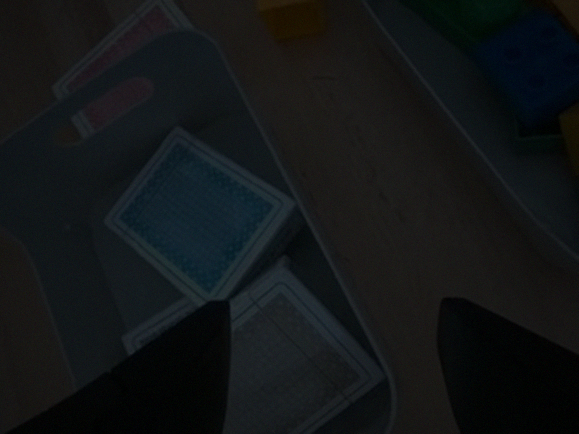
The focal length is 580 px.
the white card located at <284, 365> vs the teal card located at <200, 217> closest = white card
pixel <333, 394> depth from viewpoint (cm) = 24.3
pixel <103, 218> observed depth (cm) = 33.0
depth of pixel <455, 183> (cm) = 28.4
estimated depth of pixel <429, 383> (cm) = 26.9
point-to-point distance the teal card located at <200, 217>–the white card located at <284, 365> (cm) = 8.6
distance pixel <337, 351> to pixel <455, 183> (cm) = 10.6
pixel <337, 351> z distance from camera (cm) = 23.8
